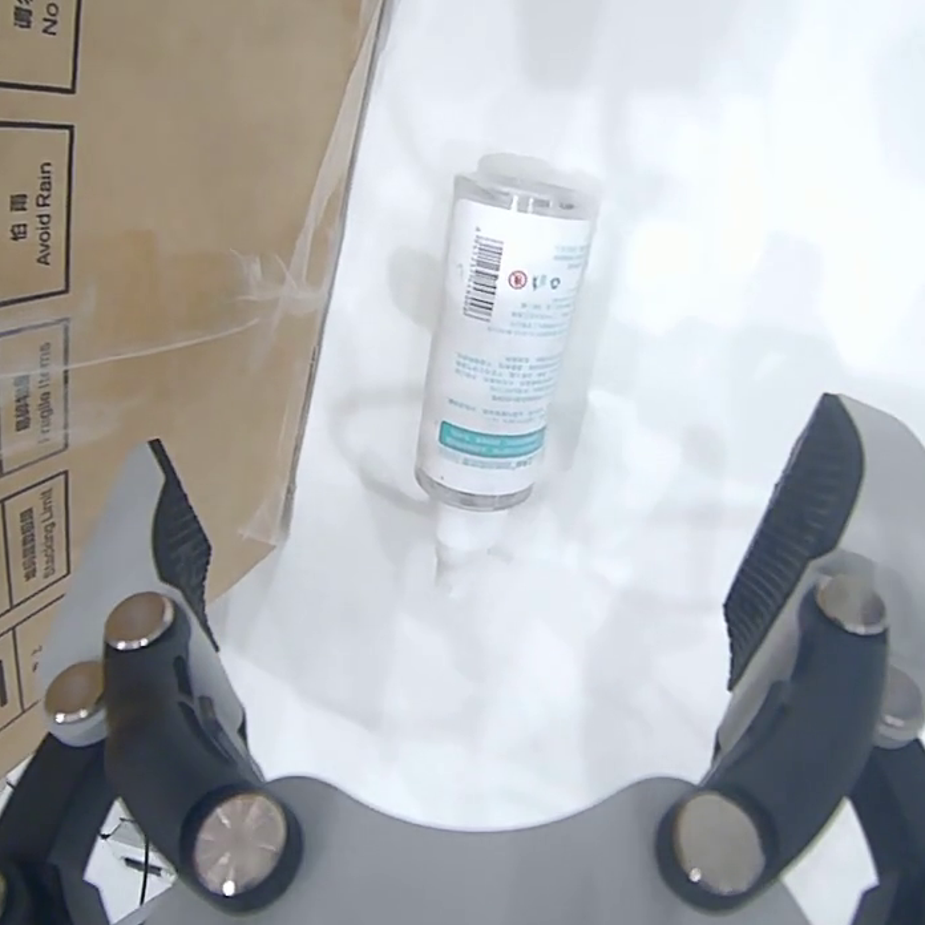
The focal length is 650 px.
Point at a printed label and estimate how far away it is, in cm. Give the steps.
Pixel: (504, 331)
Endpoints: (437, 341), (560, 362)
Span in the image = √((560 − 437)² + (362 − 341)²) = 125 px
Real span ≈ 3.6 cm
Distance = focal length × real span / span in the image = 650 × 3.6 / 125 = 18.7 cm
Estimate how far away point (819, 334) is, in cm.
18.6
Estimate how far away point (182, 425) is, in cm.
18.3
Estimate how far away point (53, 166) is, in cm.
11.8
